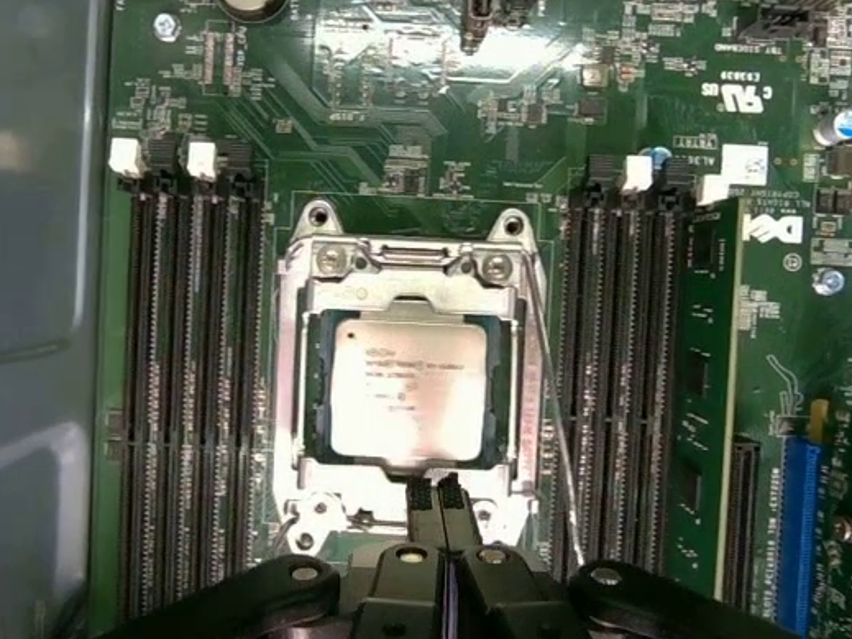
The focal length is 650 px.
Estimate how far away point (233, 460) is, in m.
0.190
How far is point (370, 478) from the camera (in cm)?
18.4
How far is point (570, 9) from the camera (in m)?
0.189
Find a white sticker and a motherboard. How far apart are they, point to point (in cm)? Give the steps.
White sticker: at (746, 163), depth ≈ 19.0 cm
Motherboard: at (527, 193), depth ≈ 19.0 cm
Gap in the image plane ≈ 6.5 cm
Depth gap = 19.0 - 19.0 = 0.0 cm
Distance = √(gap in the image plane² + depth gap²) = √(6.5² + 0.0²) = 6.5 cm
